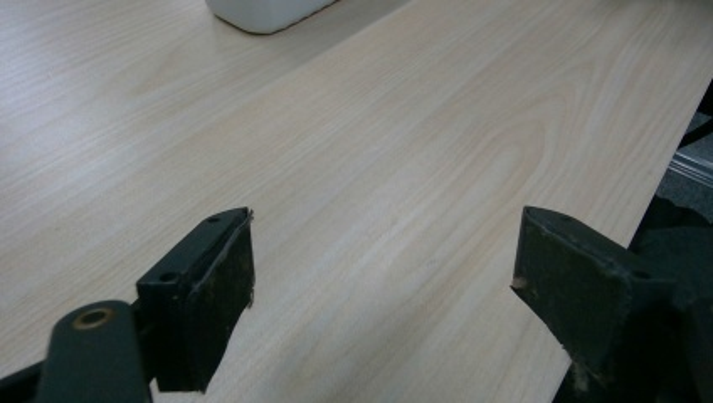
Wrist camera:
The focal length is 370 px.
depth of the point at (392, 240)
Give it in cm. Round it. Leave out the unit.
15
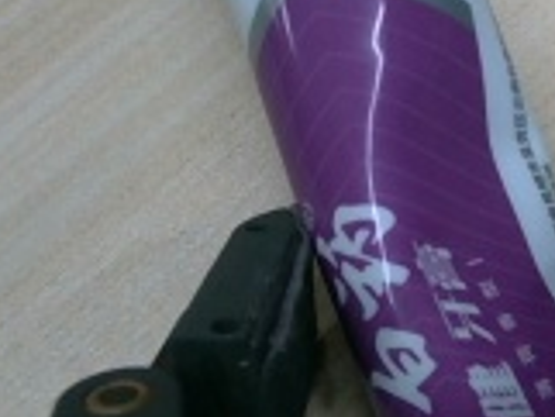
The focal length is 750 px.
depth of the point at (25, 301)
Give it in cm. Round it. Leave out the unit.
12
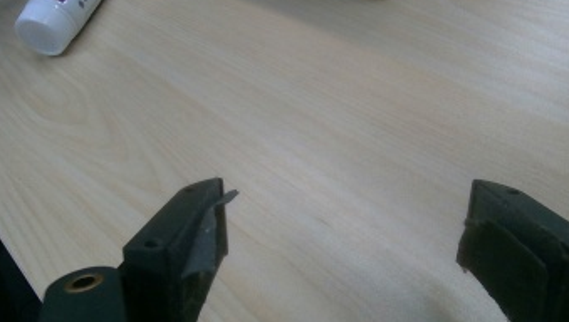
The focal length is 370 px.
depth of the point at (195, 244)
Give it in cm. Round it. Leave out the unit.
8
